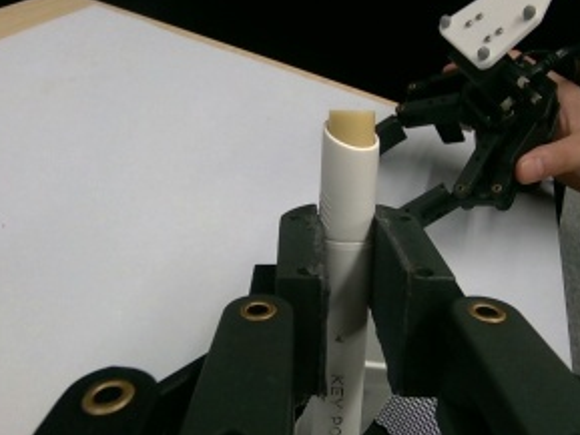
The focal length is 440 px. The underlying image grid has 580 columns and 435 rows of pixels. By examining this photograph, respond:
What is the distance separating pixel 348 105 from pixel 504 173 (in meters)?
0.191

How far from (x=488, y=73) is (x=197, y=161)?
203 mm

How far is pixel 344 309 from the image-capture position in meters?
0.102

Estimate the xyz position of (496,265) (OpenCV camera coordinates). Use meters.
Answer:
(0.141, 0.033, 0.291)

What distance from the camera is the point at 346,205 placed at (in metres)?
0.097

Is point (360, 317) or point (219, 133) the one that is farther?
point (219, 133)

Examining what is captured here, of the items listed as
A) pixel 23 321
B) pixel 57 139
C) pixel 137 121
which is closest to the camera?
pixel 23 321

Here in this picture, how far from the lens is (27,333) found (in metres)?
0.215

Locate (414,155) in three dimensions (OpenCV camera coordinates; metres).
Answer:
(0.107, -0.054, 0.371)

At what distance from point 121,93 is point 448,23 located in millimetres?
264

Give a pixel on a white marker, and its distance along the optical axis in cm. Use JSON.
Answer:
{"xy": [348, 173], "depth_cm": 9.6}

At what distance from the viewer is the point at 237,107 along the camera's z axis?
384 mm

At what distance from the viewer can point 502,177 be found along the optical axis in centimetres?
25.8

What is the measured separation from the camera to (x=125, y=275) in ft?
0.805

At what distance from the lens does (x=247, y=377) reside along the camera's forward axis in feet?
0.185

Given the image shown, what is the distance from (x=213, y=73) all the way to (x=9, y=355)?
299 millimetres

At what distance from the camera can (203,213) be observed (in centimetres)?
28.8

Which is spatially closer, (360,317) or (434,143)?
(360,317)
